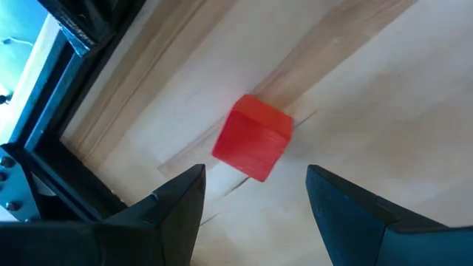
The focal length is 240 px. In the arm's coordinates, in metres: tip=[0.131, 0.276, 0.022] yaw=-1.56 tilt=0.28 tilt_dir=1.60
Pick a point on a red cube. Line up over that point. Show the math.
Red cube: pixel (253, 140)
Where the gripper would land: (262, 170)
Offset right in the picture ≈ -0.005 m
Offset up in the picture ≈ 0.016 m
Picture right, in the arm's axes = (cos(yaw), sin(yaw)) = (cos(-1.56), sin(-1.56)) = (0.011, -1.000)
Picture up, in the arm's axes = (-sin(yaw), cos(yaw)) = (1.000, 0.011)
Move = offset right × picture right + offset up × picture up = -0.005 × (0.011, -1.000) + 0.016 × (1.000, 0.011) = (0.016, 0.005) m
Goal = tip + move = (0.131, 0.276) + (0.016, 0.005) = (0.147, 0.281) m
Distance to move = √(0.016² + 0.005²) = 0.017 m
Lined up already (within 0.02 m)? 0.017 < 0.02, so yes
